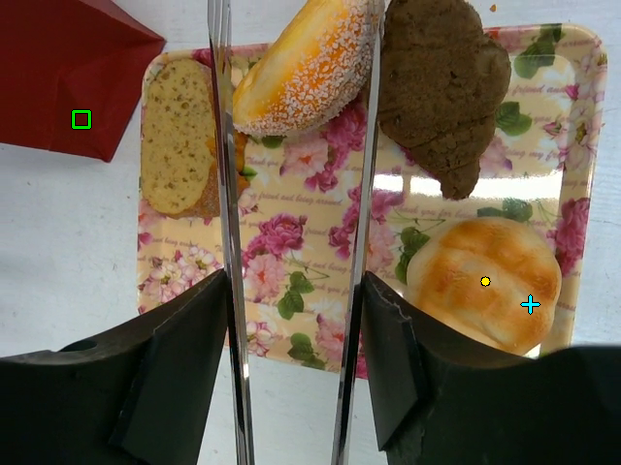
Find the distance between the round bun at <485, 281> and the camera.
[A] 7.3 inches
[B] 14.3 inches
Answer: [A]
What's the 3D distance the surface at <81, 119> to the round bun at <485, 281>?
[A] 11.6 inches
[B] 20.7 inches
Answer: [A]
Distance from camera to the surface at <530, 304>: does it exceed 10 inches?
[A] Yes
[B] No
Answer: [B]
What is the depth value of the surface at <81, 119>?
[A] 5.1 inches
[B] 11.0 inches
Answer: [B]
